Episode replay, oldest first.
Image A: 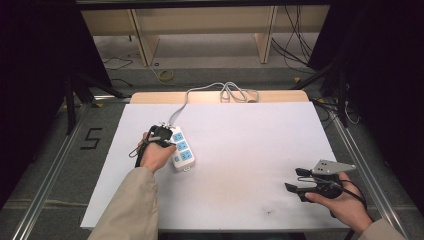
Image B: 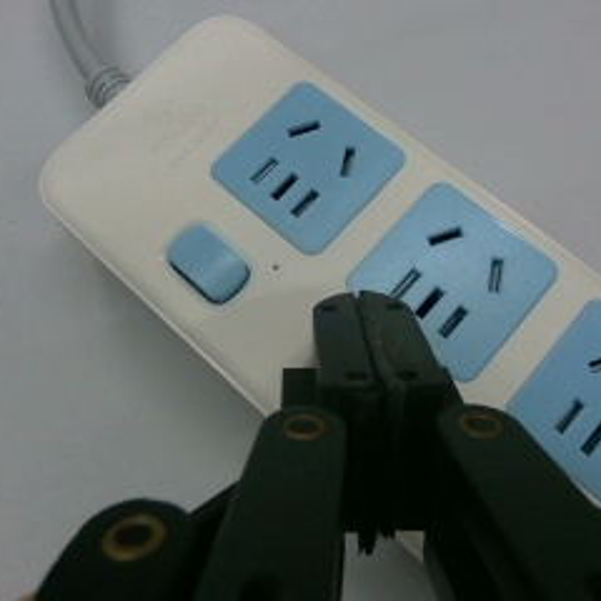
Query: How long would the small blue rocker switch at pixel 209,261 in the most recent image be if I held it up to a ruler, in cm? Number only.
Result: 1.8
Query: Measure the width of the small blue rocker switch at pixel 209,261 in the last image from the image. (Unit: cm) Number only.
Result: 1.2
